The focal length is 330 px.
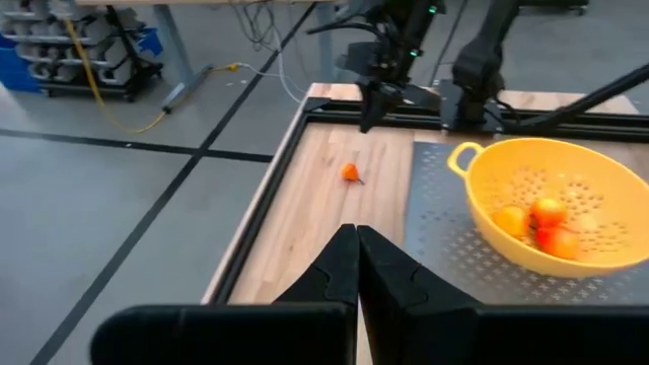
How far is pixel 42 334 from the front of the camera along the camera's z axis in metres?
1.324

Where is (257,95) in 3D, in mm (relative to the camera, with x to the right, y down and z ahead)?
(-551, -705, 2577)

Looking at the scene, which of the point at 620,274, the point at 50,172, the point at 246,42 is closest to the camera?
the point at 620,274

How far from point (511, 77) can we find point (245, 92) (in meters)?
2.026

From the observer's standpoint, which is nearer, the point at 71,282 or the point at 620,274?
the point at 620,274

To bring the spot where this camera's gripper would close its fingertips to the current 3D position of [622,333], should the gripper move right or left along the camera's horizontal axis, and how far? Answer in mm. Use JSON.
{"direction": "right", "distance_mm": 21}

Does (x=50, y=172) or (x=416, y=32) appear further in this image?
(x=50, y=172)

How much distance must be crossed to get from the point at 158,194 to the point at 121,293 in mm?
611

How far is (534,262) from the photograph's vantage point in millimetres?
256

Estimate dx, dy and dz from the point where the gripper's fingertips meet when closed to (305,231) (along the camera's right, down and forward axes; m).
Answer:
(-0.046, 0.059, 0.445)

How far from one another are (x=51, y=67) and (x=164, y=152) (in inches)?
56.58

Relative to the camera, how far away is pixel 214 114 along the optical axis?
7.979ft

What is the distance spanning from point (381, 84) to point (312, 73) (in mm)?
2387

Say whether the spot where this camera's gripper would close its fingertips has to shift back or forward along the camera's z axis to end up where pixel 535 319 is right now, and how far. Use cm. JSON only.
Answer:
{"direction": "back", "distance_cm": 7.5}

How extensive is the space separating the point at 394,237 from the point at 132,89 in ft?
9.325

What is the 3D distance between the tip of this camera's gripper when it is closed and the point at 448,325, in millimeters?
67

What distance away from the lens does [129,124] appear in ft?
7.920

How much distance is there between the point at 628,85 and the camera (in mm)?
571

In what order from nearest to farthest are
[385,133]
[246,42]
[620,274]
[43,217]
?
[620,274]
[385,133]
[43,217]
[246,42]

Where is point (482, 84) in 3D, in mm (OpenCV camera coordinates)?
(297, -193, 624)

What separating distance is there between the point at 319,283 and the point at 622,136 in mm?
832

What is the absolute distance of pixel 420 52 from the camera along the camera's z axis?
0.469m

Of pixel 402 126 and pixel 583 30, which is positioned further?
pixel 583 30

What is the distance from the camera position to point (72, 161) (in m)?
2.142

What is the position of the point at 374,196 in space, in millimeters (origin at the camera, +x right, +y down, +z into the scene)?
(87, 19, 599)

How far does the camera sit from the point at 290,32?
333.4 centimetres

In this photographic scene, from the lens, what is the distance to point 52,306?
1.406 metres
